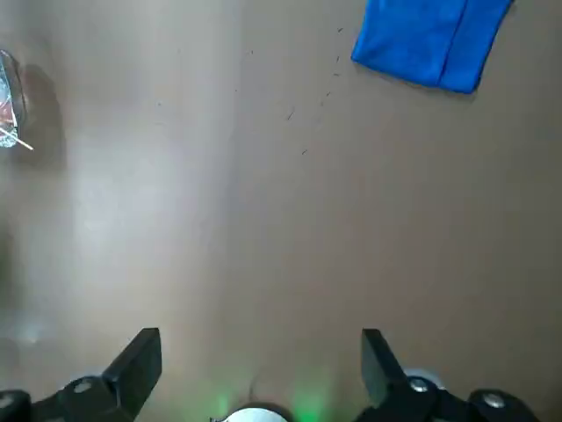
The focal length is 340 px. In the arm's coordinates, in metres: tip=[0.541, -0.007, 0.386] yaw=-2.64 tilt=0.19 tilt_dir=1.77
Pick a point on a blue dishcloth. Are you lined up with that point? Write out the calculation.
Blue dishcloth: at (430, 43)
Where the gripper would land: (291, 175)
Gap right in the image: about 0.183 m
Gap up in the image: about 0.178 m
Image right, in the arm's axes = (cos(yaw), sin(yaw)) = (cos(-2.64), sin(-2.64)) = (-0.877, -0.481)
Image up, in the arm's axes = (-sin(yaw), cos(yaw)) = (0.481, -0.877)
Move = gap right * image right + gap up * image up = 0.183 * (-0.877, -0.481) + 0.178 * (0.481, -0.877) = (-0.075, -0.244) m
New position = tip + move = (0.541, -0.007) + (-0.075, -0.244) = (0.466, -0.251) m
Length of the move = sqrt((-0.075)^2 + (-0.244)^2) = 0.255 m
Lined up (within 0.02 m)? 0.255 >= 0.02, so no
